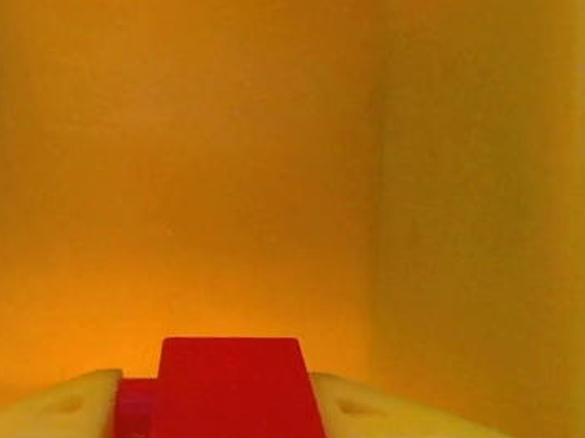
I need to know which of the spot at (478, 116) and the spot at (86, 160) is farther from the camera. The spot at (86, 160).
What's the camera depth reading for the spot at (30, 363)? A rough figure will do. 0.15 meters.
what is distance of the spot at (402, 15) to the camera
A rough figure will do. 0.15 meters.
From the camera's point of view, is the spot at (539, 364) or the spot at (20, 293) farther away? The spot at (20, 293).
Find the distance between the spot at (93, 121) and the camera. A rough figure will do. 0.15 meters.
